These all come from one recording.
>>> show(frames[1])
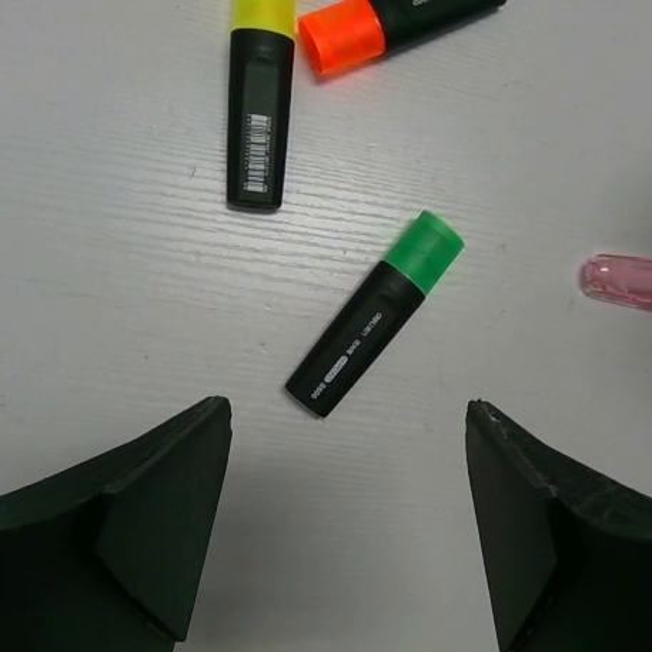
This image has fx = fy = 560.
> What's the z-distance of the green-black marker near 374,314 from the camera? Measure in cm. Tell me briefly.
Approximately 25 cm.
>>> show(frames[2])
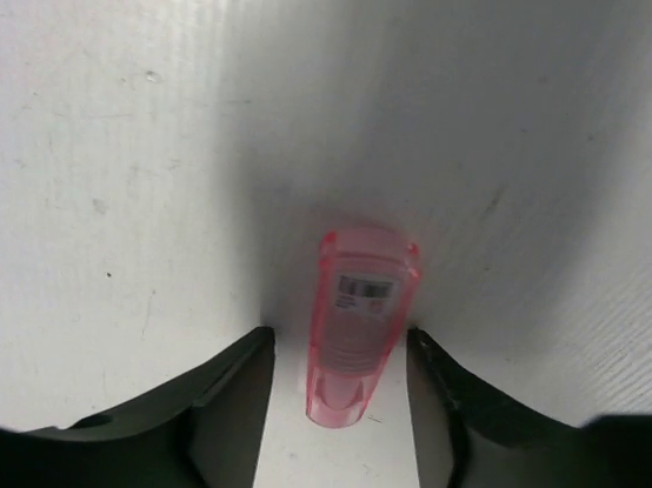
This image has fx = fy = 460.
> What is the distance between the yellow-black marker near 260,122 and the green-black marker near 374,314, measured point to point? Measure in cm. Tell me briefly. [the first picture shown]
Just about 10 cm.
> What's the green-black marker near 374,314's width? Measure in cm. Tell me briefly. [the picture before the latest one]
About 3 cm, judging by the image.
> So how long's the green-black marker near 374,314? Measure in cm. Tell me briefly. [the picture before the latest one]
Looks like 11 cm.
